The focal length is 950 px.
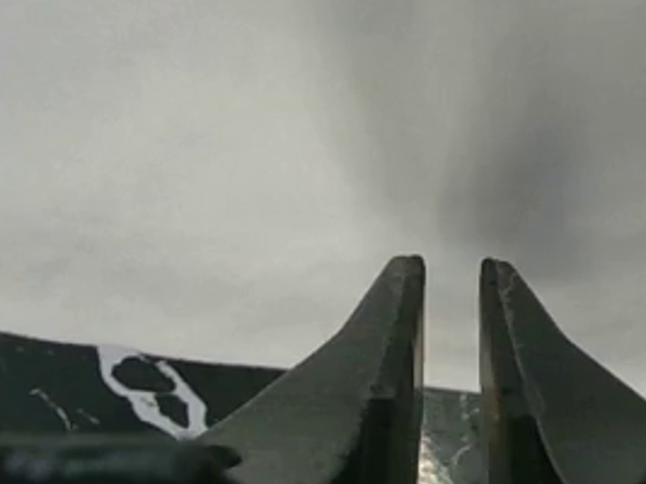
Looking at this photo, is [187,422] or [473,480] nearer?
[473,480]

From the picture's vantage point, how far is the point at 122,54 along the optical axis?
166mm

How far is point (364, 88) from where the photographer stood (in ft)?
0.499

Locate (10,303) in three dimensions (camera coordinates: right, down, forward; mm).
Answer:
(-68, 13, 224)

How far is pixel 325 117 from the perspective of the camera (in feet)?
0.519

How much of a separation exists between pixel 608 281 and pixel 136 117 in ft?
0.286

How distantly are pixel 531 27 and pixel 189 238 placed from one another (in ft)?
0.271

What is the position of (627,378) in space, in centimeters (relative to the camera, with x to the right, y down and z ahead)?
(5.3, 2.4, 16.3)

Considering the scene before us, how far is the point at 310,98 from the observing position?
0.157 meters

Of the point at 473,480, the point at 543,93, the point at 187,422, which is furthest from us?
the point at 187,422

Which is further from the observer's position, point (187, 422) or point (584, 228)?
point (187, 422)

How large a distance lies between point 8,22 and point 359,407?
0.379ft

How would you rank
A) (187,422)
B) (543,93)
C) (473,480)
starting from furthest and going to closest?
1. (187,422)
2. (473,480)
3. (543,93)

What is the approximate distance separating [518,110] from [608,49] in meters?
0.018

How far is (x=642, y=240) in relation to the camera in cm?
14.6

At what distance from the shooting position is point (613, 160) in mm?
140

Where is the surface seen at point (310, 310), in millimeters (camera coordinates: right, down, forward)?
(-2, 13, 187)

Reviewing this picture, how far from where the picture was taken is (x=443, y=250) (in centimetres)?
16.4

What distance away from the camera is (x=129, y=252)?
19.7 cm

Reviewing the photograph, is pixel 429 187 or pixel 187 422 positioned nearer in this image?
pixel 429 187

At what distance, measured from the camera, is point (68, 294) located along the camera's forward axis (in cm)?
21.4

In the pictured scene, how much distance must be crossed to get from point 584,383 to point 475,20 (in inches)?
2.48

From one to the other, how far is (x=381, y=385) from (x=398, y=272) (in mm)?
45
